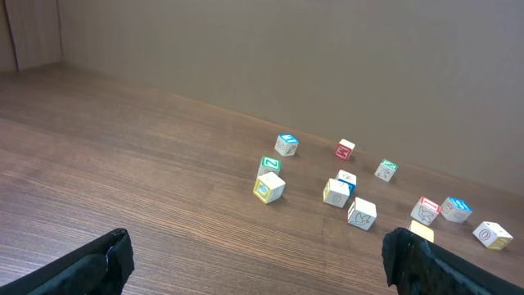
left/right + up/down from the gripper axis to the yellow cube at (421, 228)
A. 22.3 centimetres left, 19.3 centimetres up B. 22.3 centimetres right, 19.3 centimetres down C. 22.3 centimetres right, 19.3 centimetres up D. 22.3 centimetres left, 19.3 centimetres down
B
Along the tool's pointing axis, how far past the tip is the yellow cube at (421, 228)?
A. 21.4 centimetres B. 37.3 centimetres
A
